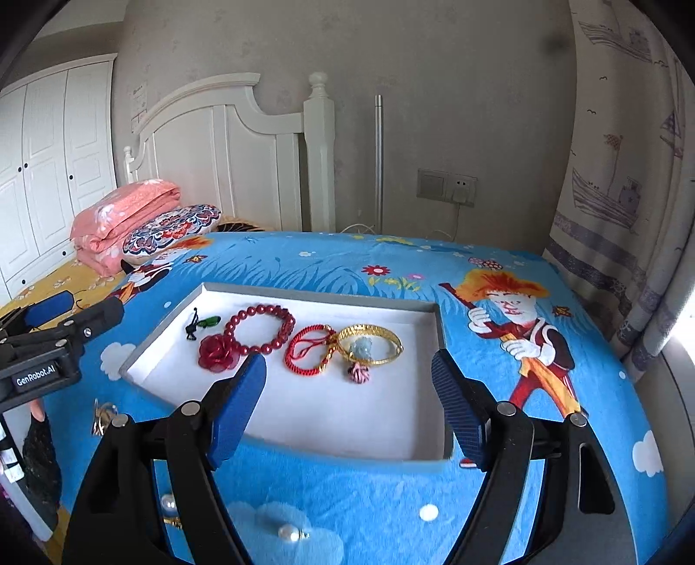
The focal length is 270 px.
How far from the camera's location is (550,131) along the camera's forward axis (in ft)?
1.613

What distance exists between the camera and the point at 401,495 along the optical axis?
13.8 cm

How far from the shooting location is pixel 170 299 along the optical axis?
0.338 m

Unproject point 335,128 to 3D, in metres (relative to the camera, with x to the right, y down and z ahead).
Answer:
(-0.044, -0.499, 0.736)

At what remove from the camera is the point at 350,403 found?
0.206 meters

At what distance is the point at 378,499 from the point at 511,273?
1.305 ft

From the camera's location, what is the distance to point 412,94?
603 millimetres

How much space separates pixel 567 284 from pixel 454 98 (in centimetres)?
56.5

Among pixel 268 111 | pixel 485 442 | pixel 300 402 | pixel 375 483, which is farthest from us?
pixel 268 111

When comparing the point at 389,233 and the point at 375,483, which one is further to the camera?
the point at 389,233

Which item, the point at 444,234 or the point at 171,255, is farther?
the point at 444,234

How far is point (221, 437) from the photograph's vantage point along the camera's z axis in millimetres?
65

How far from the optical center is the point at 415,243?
0.488 meters

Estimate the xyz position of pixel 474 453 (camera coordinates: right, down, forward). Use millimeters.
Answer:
(38, 50, 63)

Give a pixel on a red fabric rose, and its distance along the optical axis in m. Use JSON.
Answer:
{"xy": [217, 353], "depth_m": 0.226}

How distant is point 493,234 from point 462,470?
72.5cm

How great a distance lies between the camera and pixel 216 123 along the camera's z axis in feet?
2.697

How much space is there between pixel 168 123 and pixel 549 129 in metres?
1.540
